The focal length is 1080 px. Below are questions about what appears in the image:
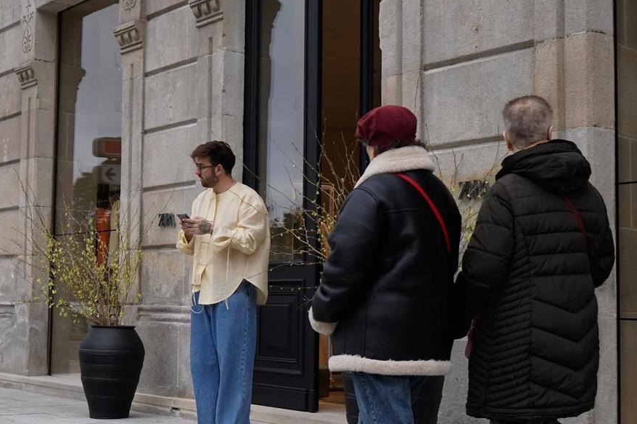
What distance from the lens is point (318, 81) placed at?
9259 mm

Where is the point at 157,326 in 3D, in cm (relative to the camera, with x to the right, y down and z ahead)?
(-155, 110, 1028)

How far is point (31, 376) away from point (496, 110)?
24.1ft

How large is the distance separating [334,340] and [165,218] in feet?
19.9

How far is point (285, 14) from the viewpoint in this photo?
986 centimetres

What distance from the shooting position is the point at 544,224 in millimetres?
4489

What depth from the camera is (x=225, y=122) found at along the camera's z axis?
32.1 ft

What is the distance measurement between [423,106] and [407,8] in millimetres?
744

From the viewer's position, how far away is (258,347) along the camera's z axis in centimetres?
940

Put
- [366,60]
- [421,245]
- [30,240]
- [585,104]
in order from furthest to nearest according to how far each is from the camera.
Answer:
[30,240] > [366,60] > [585,104] > [421,245]

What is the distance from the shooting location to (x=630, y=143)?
22.5ft

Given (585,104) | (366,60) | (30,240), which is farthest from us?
(30,240)

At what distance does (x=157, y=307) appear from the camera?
10338 mm

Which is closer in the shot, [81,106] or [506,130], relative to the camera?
[506,130]

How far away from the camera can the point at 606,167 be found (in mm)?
6652

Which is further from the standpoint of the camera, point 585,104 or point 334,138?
point 334,138

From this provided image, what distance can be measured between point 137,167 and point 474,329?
6.78 meters

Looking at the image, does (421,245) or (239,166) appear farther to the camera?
(239,166)

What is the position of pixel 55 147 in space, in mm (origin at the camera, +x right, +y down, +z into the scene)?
(-3208, -790, 12956)

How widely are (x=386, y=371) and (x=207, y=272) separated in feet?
11.4

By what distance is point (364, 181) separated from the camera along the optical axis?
447 cm

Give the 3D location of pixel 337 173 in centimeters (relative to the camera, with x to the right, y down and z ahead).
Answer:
(16, -33, 920)

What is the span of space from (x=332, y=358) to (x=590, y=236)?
119 cm
